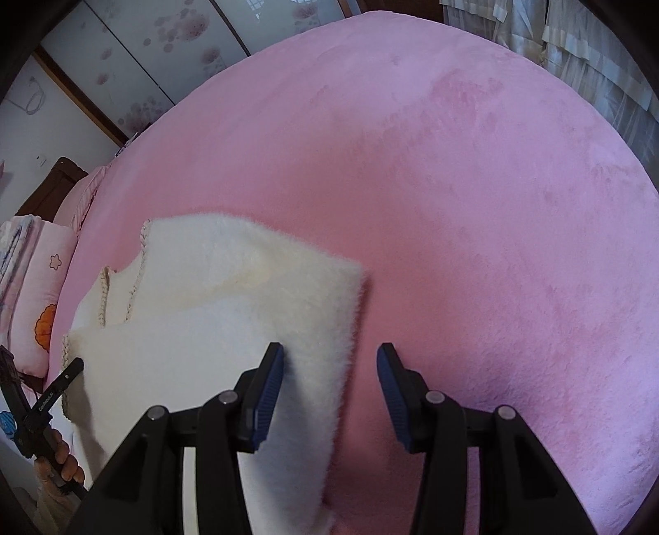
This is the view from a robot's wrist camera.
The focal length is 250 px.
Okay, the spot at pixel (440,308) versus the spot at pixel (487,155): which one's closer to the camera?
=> the spot at pixel (440,308)
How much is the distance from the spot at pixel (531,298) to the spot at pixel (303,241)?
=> approximately 15.3 centimeters
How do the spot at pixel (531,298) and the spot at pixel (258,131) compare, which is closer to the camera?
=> the spot at pixel (531,298)
